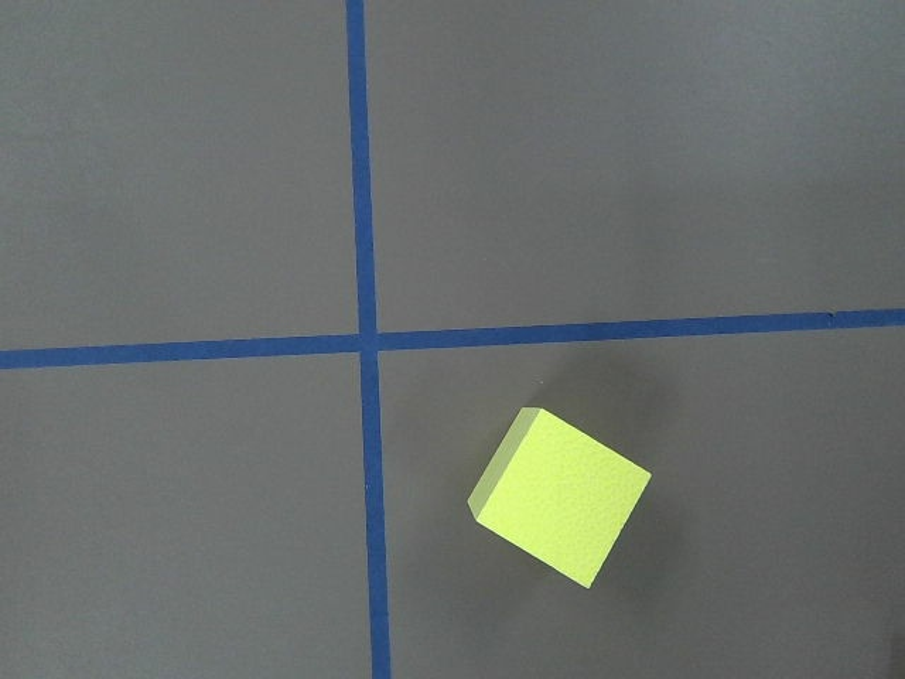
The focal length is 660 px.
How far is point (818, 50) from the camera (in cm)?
38.7
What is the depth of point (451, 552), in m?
0.360
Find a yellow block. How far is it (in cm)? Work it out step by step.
Pixel: (557, 494)
Opposite edges: (524, 550), (591, 438)
Size in pixels = √((591 − 524)² + (550 − 438)²) = 131 px
Real size ≈ 5.9 cm
Distance = focal length × real size ÷ size in pixels = 660 × 5.9 ÷ 131 = 29.7 cm
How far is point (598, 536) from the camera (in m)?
0.300
